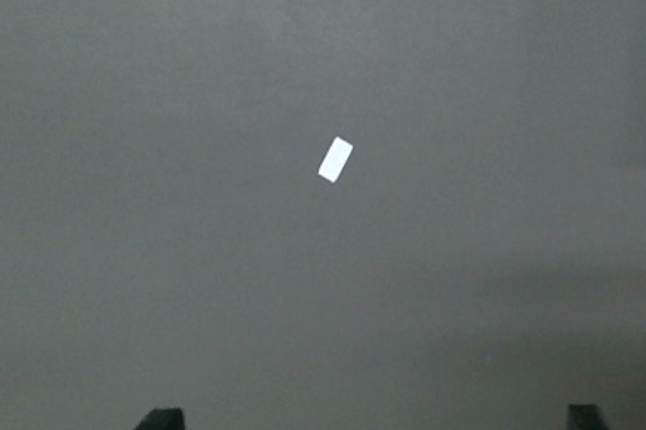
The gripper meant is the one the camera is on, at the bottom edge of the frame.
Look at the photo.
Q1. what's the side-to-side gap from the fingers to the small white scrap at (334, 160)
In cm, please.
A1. Something like 6.0cm to the left.

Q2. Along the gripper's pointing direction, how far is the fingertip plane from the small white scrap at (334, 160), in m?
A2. The small white scrap at (334, 160) is 0.423m ahead.

